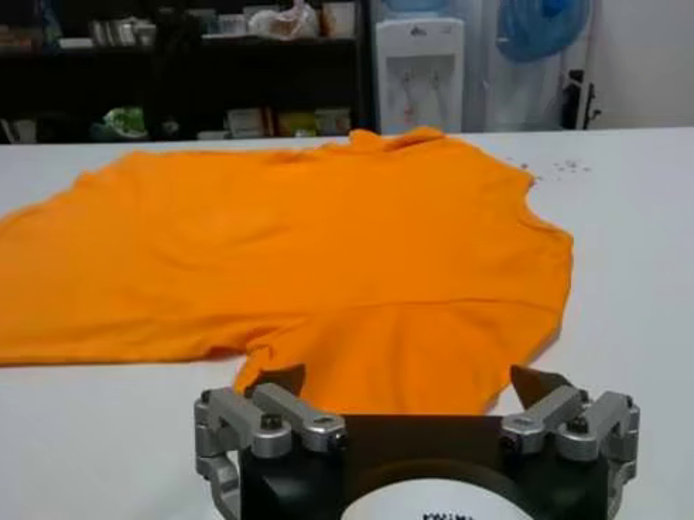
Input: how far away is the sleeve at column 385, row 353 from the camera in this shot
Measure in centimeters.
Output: About 27.4 cm.
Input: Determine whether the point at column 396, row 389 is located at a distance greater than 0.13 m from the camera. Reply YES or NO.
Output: YES.
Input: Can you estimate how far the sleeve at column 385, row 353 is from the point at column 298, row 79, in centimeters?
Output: About 189.5 cm.
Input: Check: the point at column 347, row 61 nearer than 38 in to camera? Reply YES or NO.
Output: NO.
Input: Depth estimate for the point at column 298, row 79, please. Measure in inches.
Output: About 77.7 in.
